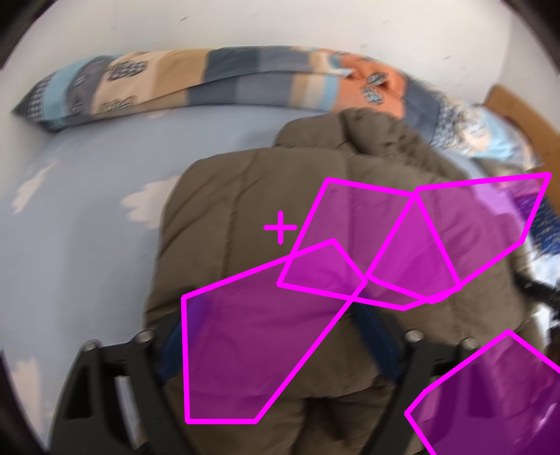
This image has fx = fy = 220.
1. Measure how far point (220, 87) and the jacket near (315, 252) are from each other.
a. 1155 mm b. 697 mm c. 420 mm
c
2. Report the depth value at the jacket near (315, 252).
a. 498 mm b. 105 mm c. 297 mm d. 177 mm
b
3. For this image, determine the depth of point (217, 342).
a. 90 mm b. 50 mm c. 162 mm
a
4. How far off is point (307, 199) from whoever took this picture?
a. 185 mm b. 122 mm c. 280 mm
b
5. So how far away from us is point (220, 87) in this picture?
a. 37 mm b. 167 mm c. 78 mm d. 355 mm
d
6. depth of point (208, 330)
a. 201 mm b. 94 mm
b
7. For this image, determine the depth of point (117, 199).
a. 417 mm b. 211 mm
b
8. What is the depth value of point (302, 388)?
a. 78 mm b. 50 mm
a
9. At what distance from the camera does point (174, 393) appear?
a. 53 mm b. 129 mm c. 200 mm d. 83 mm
d
